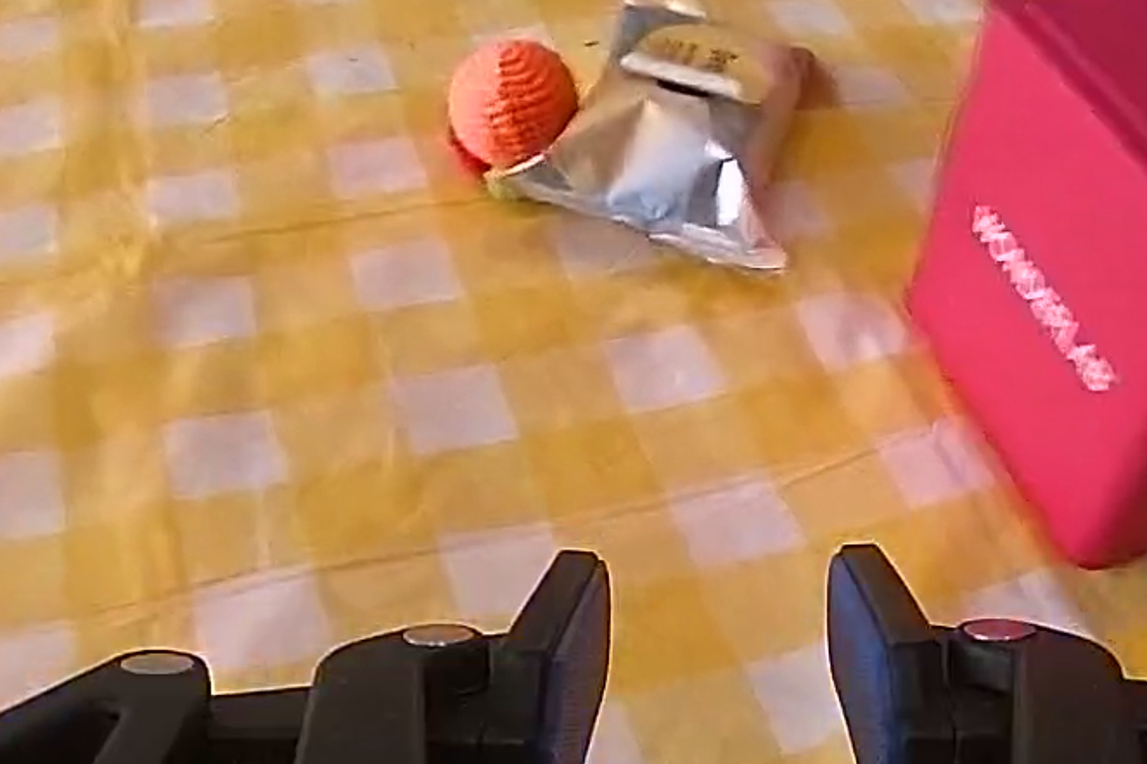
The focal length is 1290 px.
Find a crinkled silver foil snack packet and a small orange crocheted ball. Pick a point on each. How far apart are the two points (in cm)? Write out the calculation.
Crinkled silver foil snack packet: at (677, 151), depth ≈ 39.5 cm
Small orange crocheted ball: at (511, 102), depth ≈ 39.1 cm
Difference across the image ≈ 5.3 cm
Depth difference = 39.5 - 39.1 = 0.4 cm
Distance = √(difference across the image² + depth difference²) = √(5.3² + 0.4²) = 5.3 cm
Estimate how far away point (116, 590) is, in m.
0.295
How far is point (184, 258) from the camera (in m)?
0.381
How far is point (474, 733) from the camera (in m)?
0.098
